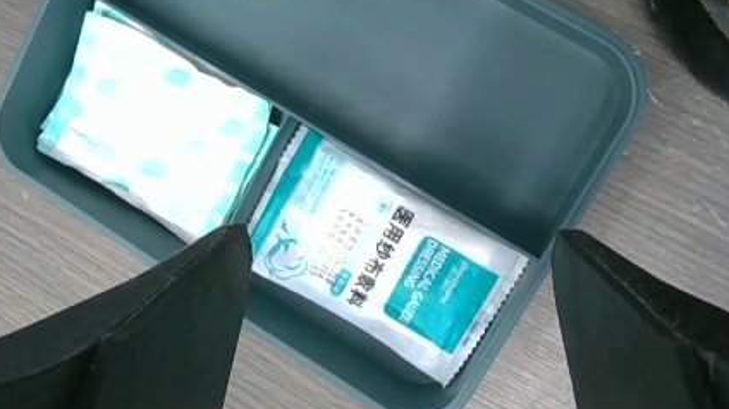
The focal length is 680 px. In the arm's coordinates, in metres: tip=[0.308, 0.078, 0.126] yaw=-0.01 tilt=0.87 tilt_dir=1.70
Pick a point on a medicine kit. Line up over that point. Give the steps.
Medicine kit: pixel (408, 115)
Going straight down, the gripper lands at: (445, 208)
Error right in the picture ≈ -0.016 m
Error up in the picture ≈ 0.035 m
Picture right, in the arm's axes = (cos(yaw), sin(yaw)) = (cos(-0.01), sin(-0.01)) = (1.000, -0.010)
Picture up, in the arm's axes = (-sin(yaw), cos(yaw)) = (0.010, 1.000)
Move = error right · picture right + error up · picture up = -0.016 · (1.000, -0.010) + 0.035 · (0.010, 1.000) = (-0.016, 0.035) m
Target = tip + move = (0.308, 0.078) + (-0.016, 0.035) = (0.292, 0.113) m
Length of the move = √((-0.016)² + 0.035²) = 0.038 m
Lined up before the move (within 0.02 m)? 0.038 ≥ 0.02, so no
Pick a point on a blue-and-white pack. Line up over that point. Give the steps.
Blue-and-white pack: pixel (385, 258)
Going straight down, the gripper lands at: (445, 208)
Error right in the picture ≈ -0.024 m
Error up in the picture ≈ -0.020 m
Picture right, in the arm's axes = (cos(yaw), sin(yaw)) = (cos(-0.01), sin(-0.01)) = (1.000, -0.010)
Picture up, in the arm's axes = (-sin(yaw), cos(yaw)) = (0.010, 1.000)
Move = error right · picture right + error up · picture up = -0.024 · (1.000, -0.010) + (-0.020) · (0.010, 1.000) = (-0.024, -0.020) m
Target = tip + move = (0.308, 0.078) + (-0.024, -0.020) = (0.284, 0.058) m
Length of the move = √((-0.024)² + (-0.020)²) = 0.031 m
Lined up before the move (within 0.02 m)? 0.031 ≥ 0.02, so no
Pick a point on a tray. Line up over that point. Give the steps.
Tray: pixel (461, 81)
Going straight down, the gripper lands at: (445, 208)
Error right in the picture ≈ 0.005 m
Error up in the picture ≈ 0.047 m
Picture right, in the arm's axes = (cos(yaw), sin(yaw)) = (cos(-0.01), sin(-0.01)) = (1.000, -0.010)
Picture up, in the arm's axes = (-sin(yaw), cos(yaw)) = (0.010, 1.000)
Move = error right · picture right + error up · picture up = 0.005 · (1.000, -0.010) + 0.047 · (0.010, 1.000) = (0.005, 0.047) m
Target = tip + move = (0.308, 0.078) + (0.005, 0.047) = (0.313, 0.125) m
Length of the move = √(0.005² + 0.047²) = 0.047 m
Lined up before the move (within 0.02 m)? 0.047 ≥ 0.02, so no
